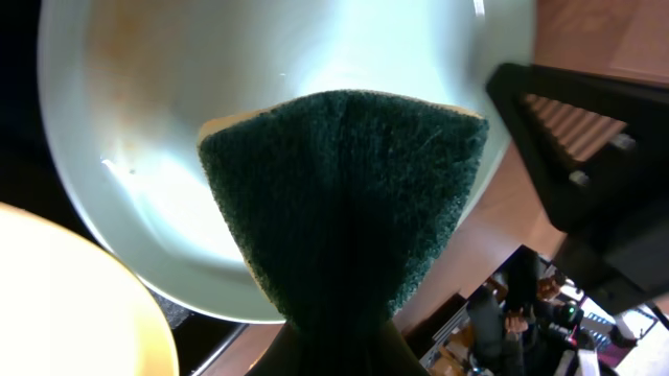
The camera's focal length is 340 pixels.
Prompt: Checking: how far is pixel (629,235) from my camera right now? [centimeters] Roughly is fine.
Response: Around 12cm.

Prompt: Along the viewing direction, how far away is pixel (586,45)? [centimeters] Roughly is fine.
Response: Somewhere near 44cm.

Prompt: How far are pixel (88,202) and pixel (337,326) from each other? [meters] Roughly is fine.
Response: Somewhere around 0.08m.

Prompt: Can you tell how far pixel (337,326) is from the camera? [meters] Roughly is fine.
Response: 0.07m, roughly.

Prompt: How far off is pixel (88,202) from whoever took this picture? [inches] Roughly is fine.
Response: Roughly 4in from the viewpoint.

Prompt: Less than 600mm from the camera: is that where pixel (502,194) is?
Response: yes

